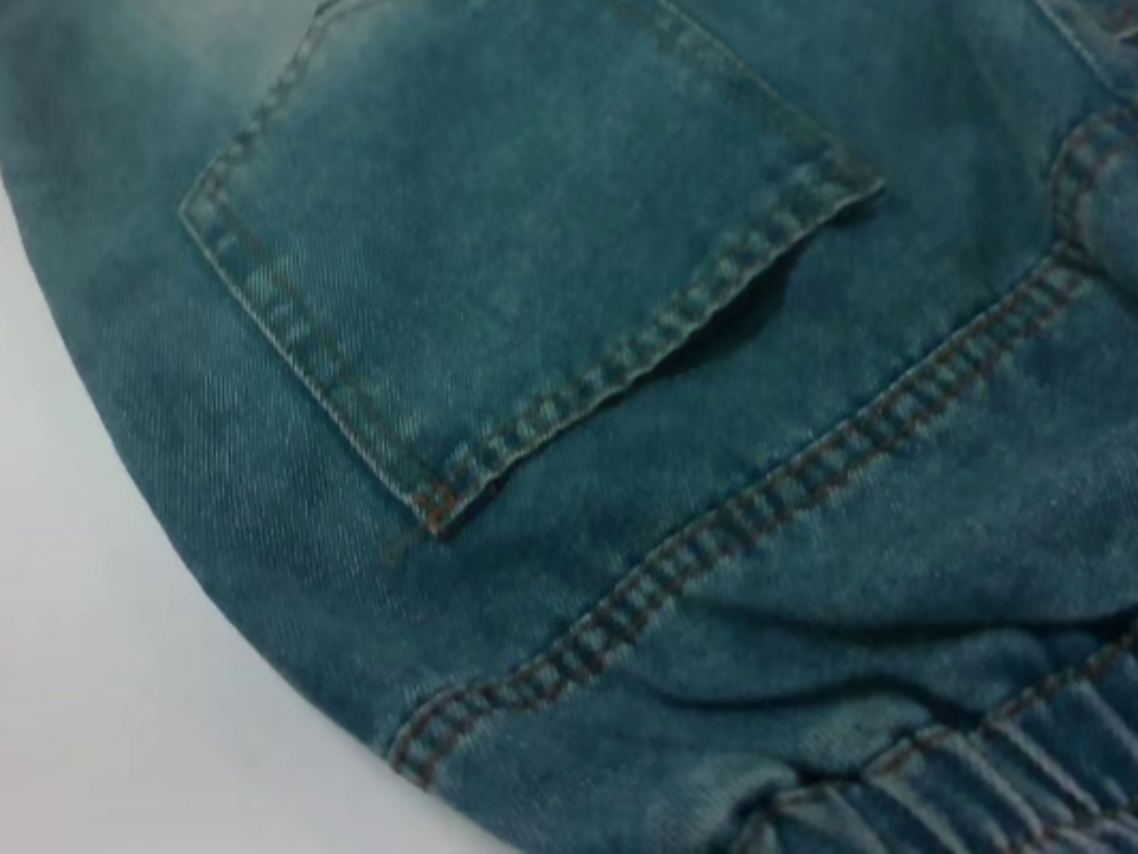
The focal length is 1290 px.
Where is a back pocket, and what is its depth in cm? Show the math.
Location: (511, 191)
Opposite edges: (278, 352), (696, 24)
Apparent size = sqrt((696 - 278)^2 + (352 - 24)^2) = 531 px
Physical size ≈ 12.5 cm
Distance from the camera = focal length * physical size / apparent size = 1290 * 12.5 / 531 = 30.4 cm
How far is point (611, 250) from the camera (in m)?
0.280
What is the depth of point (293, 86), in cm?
32.9
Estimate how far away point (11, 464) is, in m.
0.282
